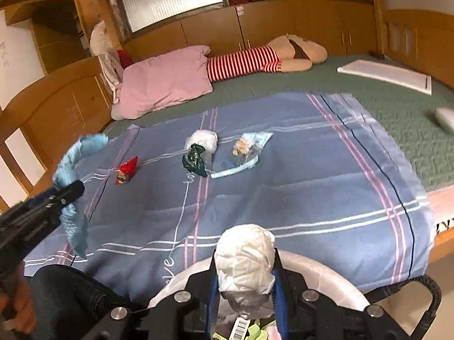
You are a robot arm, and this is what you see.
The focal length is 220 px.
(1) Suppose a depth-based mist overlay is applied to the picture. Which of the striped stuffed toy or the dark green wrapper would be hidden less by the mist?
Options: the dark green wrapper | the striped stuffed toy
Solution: the dark green wrapper
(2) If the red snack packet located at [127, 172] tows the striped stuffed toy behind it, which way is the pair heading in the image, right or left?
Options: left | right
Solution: left
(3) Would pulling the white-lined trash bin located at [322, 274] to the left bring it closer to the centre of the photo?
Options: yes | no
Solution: yes
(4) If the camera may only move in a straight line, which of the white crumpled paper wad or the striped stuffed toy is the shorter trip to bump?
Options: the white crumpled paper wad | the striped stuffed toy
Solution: the white crumpled paper wad
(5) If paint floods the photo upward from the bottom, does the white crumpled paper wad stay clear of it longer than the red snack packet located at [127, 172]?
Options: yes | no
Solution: no
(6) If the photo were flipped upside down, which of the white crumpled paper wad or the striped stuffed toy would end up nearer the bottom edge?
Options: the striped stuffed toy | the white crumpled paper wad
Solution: the striped stuffed toy
